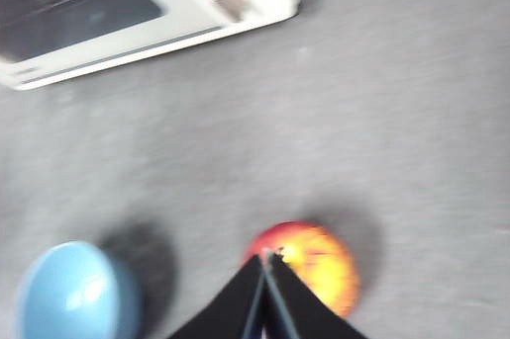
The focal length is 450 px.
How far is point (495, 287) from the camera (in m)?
0.282
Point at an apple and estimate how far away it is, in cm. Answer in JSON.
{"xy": [311, 263], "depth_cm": 27.7}
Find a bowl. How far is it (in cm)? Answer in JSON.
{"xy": [76, 299], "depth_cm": 43.2}
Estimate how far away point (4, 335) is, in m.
0.492
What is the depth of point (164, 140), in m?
0.450
